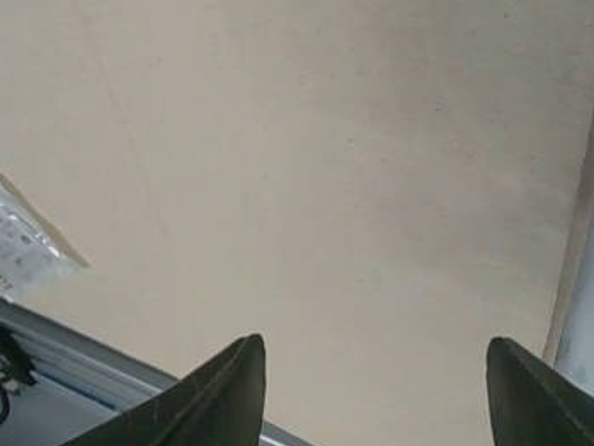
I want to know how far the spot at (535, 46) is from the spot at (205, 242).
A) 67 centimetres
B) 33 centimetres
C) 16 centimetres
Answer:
C) 16 centimetres
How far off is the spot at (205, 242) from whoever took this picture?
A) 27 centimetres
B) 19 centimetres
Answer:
A) 27 centimetres
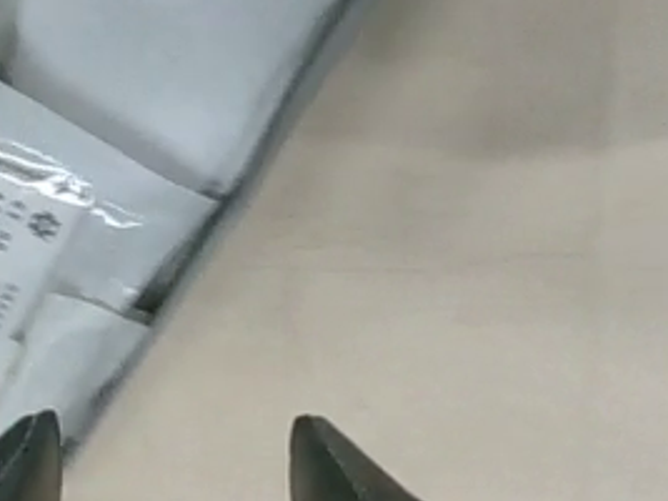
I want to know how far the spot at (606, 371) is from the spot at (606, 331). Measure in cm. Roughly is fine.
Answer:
1 centimetre.
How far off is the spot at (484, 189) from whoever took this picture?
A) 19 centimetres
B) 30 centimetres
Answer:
A) 19 centimetres
